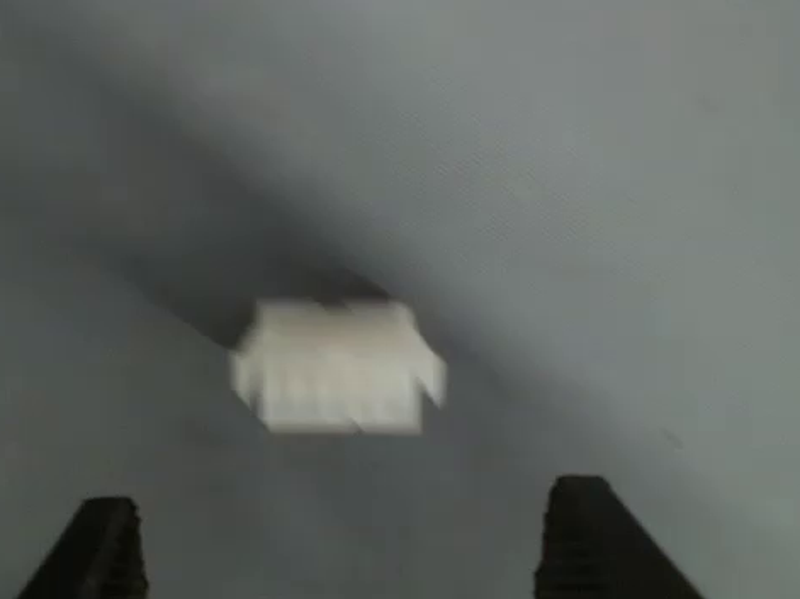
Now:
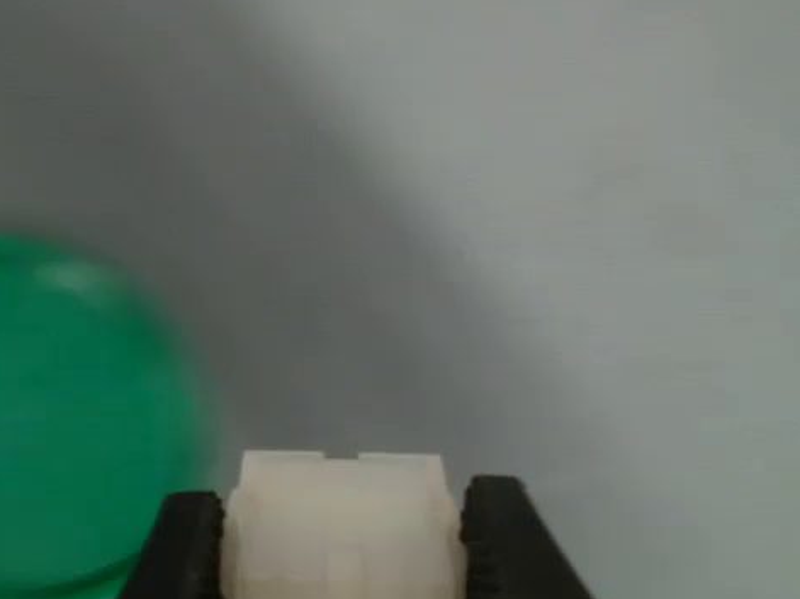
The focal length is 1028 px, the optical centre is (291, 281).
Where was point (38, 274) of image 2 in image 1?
out of view
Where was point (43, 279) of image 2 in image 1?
out of view
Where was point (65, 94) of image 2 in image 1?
out of view
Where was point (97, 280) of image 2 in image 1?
out of view
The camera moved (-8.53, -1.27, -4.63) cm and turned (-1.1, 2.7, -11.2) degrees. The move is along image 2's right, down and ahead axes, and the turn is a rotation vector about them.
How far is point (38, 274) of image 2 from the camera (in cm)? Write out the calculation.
Same point in image 1: out of view, so can't triangulate
Depth ≈ 20.6 cm
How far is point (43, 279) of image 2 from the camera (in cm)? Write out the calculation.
Same point in image 1: out of view, so can't triangulate
Depth ≈ 20.7 cm
